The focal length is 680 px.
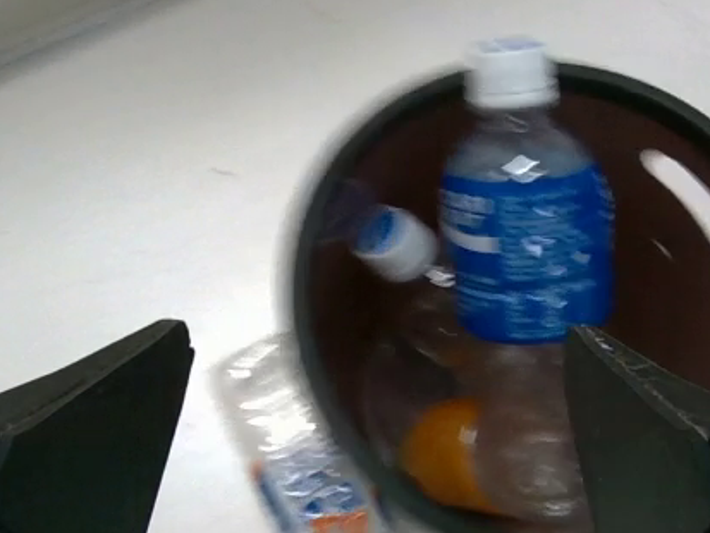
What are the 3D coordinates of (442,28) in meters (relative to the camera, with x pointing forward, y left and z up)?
(0.581, -0.076, 0.207)

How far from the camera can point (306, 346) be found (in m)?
0.233

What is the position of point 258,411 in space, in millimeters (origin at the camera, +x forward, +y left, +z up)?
(427, 60, -91)

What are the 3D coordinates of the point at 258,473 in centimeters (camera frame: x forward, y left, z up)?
(40.2, 5.6, -12.2)

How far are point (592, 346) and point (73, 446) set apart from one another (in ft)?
0.298

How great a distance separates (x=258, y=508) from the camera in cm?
45.1

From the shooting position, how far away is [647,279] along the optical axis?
316 mm

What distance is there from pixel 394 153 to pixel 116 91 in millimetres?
369

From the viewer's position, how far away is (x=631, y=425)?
4.04 inches

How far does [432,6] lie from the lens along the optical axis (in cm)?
59.0

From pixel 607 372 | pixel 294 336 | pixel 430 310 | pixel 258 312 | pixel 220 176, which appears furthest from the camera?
pixel 220 176

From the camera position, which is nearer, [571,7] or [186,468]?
[186,468]

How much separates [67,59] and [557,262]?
1.599 ft

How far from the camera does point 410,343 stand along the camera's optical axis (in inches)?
13.24

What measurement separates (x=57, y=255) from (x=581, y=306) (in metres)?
0.403

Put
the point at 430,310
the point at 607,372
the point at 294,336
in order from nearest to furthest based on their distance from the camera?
1. the point at 607,372
2. the point at 294,336
3. the point at 430,310

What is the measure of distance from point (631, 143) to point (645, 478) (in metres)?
0.216

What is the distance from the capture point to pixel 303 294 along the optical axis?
0.240 meters

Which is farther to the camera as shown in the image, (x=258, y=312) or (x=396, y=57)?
(x=396, y=57)

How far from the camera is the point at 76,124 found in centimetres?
55.7

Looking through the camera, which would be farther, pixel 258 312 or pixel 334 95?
pixel 334 95

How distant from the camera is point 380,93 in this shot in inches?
21.97

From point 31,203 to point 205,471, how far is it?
9.83 inches
